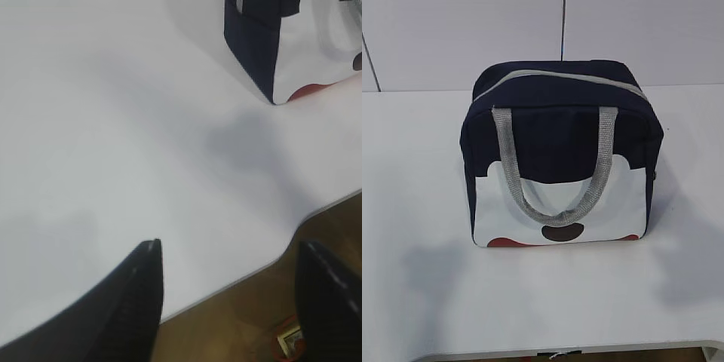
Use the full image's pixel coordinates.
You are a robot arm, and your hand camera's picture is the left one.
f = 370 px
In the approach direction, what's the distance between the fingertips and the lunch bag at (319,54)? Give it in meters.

~0.334 m.

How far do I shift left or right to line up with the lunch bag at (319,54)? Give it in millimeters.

Right: 105 mm.

